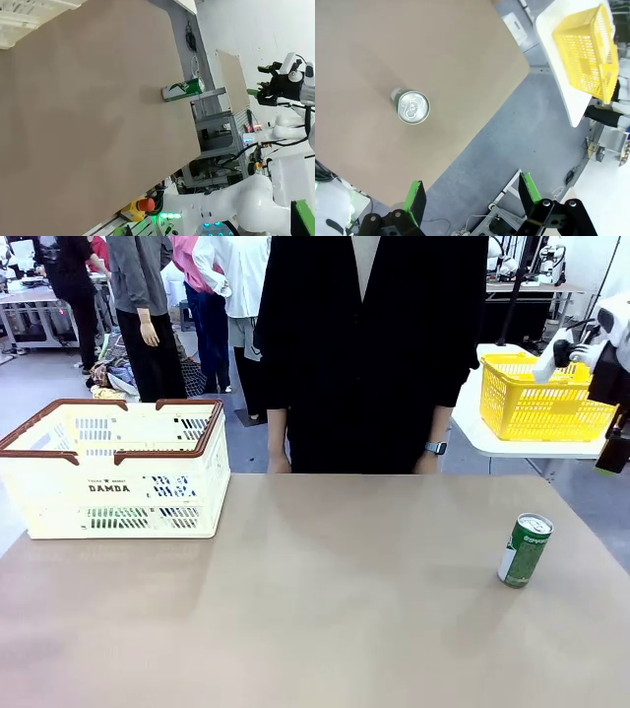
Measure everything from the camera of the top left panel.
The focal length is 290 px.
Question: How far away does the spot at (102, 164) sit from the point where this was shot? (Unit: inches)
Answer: ~24.0 in

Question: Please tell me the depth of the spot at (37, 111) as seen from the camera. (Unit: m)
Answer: ~0.479 m

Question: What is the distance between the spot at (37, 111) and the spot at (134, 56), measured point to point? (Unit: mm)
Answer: ~412 mm

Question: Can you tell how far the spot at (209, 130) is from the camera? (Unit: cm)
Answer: ~303.3 cm

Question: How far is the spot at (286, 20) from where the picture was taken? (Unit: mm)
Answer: ~3913 mm

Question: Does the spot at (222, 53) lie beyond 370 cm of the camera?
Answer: nope

